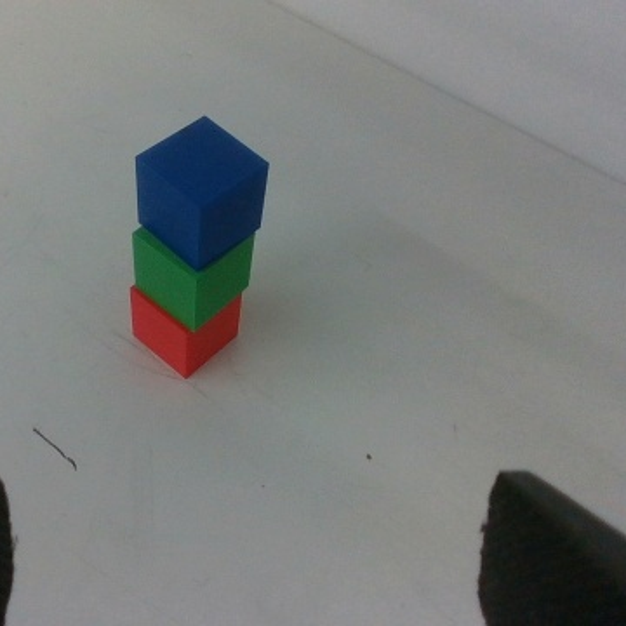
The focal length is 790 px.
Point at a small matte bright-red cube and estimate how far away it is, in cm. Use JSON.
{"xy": [183, 346], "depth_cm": 48.3}
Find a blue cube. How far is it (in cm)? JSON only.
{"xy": [199, 171], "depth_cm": 39.0}
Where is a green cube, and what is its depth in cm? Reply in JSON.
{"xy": [192, 293], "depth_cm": 43.4}
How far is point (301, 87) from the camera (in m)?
0.665
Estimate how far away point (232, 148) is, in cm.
40.1
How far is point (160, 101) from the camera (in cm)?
64.9
